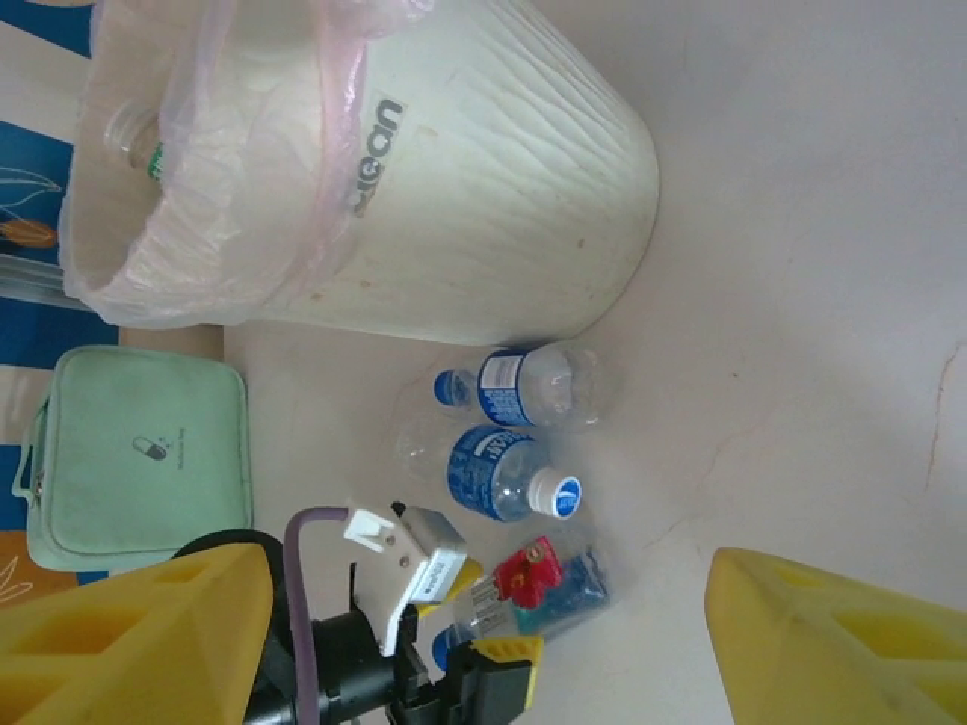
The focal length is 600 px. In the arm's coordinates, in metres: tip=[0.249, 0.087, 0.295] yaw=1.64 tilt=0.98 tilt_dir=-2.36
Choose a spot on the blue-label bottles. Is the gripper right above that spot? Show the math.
Blue-label bottles: at (508, 478)
Where the gripper would land: (886, 520)
Offset right in the picture ≈ -0.209 m
Offset up in the picture ≈ 0.023 m
Picture right, in the arm's axes = (cos(yaw), sin(yaw)) = (cos(1.64), sin(1.64)) = (-0.069, 0.998)
Picture up, in the arm's axes = (-sin(yaw), cos(yaw)) = (-0.998, -0.069)
Move = offset right × picture right + offset up × picture up = -0.209 × (-0.069, 0.998) + 0.023 × (-0.998, -0.069) = (-0.009, -0.210) m
New position = tip + move = (0.249, 0.087) + (-0.009, -0.210) = (0.240, -0.123) m
Length of the move = √((-0.009)² + (-0.210)²) = 0.210 m
Lined up (within 0.02 m)? 0.210 ≥ 0.02, so no
